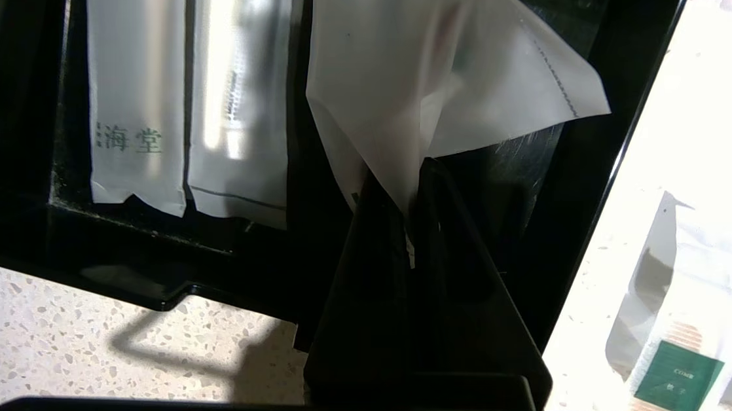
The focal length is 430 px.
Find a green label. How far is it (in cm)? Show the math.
Location: (683, 372)
Edge pixels: (650, 365), (707, 393)
Apparent size = sqrt((707 - 650)^2 + (393 - 365)^2) = 64 px
Physical size ≈ 2.7 cm
Depth = focal length * physical size / apparent size = 430 * 2.7 / 64 = 18.1 cm
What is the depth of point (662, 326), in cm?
18.1
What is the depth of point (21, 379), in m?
0.203
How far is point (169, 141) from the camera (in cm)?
15.6
